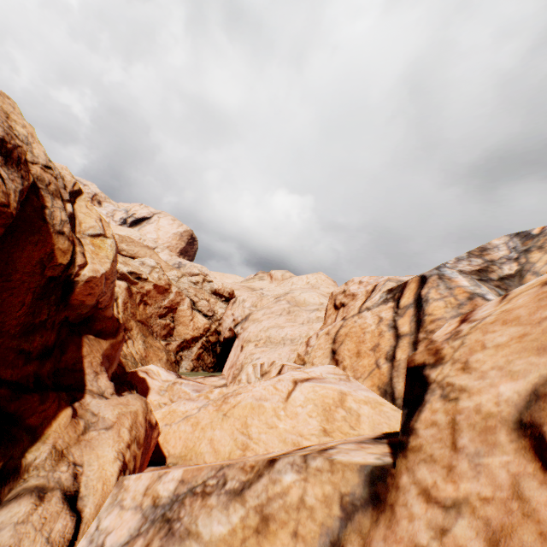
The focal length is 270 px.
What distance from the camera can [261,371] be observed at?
56.6ft

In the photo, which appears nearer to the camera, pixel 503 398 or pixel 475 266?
pixel 503 398

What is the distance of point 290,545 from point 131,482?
455 cm

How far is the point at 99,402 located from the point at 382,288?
47.4ft

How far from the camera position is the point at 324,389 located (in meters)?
11.6

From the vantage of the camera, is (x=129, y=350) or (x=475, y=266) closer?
(x=475, y=266)

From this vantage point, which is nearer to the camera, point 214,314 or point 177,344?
point 177,344

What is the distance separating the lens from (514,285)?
11.4 m

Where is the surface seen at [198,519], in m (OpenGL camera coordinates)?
(-1.33, -4.36, -4.86)

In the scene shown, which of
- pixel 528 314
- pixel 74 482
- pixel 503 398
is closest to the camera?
pixel 503 398

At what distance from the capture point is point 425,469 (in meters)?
3.74

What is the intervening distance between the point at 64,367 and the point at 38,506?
4.14 m

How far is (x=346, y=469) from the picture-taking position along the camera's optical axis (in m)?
4.52

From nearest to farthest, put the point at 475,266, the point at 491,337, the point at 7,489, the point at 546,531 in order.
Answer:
the point at 546,531, the point at 491,337, the point at 7,489, the point at 475,266

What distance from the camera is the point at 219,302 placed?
109ft

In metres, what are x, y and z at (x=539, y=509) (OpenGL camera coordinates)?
(2.41, -2.14, -2.48)

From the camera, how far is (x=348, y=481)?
4.39m

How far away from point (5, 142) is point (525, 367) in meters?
11.3

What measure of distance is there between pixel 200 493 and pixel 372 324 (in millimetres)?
10976

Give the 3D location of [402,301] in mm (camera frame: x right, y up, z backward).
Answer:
(6277, -1346, -13258)

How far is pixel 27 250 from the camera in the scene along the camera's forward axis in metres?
7.57

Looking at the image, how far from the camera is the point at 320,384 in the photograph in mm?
12109

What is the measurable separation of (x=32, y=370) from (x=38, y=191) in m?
5.41
